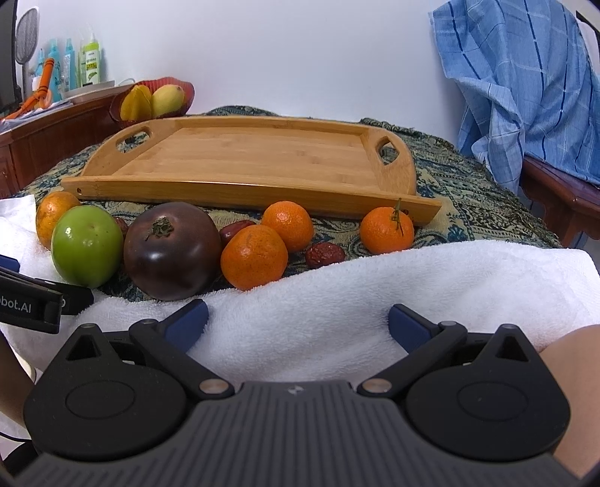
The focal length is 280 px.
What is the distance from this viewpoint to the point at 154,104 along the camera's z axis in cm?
51.3

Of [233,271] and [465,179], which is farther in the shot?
[465,179]

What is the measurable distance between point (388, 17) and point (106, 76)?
93.8 centimetres

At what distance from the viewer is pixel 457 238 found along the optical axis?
0.220m

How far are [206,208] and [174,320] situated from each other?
152mm

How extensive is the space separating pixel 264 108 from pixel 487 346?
0.817m

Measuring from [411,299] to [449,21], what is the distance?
2.665 feet

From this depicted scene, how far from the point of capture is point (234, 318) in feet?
0.448

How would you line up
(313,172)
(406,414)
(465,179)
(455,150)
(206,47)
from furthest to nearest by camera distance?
(206,47), (455,150), (465,179), (313,172), (406,414)

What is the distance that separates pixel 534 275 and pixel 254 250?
0.704ft

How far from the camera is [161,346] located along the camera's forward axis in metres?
0.072

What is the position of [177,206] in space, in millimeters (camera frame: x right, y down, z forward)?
(-76, -21, 168)

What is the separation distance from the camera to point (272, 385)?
5.8 cm

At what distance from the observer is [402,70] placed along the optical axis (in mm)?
652

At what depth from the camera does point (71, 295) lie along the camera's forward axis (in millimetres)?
125

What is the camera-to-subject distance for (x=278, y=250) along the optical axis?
16.2 centimetres

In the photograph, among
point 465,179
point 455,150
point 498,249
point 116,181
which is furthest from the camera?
point 455,150

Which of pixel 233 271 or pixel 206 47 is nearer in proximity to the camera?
pixel 233 271

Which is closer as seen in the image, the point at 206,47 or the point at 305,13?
the point at 305,13

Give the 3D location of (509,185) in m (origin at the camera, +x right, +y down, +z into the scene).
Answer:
(0.494, -0.123, 0.502)

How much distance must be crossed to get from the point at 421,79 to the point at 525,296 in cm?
74.2

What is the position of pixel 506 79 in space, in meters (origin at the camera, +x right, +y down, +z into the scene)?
(0.505, -0.382, 0.446)

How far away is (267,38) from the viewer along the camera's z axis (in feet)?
2.092
